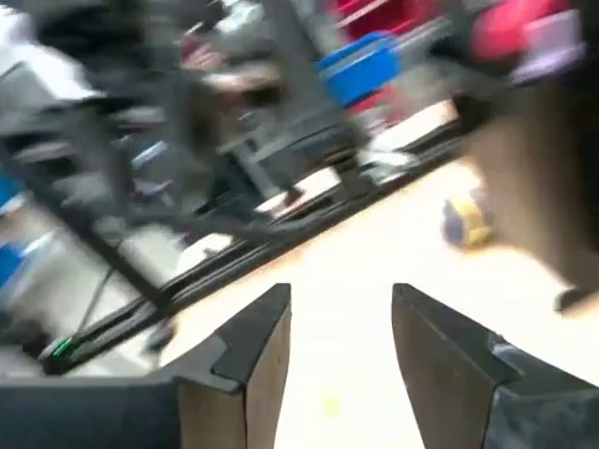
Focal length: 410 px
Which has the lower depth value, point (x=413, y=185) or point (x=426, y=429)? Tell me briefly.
Point (x=426, y=429) is closest.
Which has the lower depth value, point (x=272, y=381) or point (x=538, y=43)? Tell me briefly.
Point (x=272, y=381) is closest.
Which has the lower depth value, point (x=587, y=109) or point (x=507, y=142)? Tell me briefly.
Point (x=587, y=109) is closest.
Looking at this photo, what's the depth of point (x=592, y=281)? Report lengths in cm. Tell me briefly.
Maybe 21.1 centimetres.
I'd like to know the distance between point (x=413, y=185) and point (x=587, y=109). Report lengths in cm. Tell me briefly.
I'd say 42.5 centimetres.
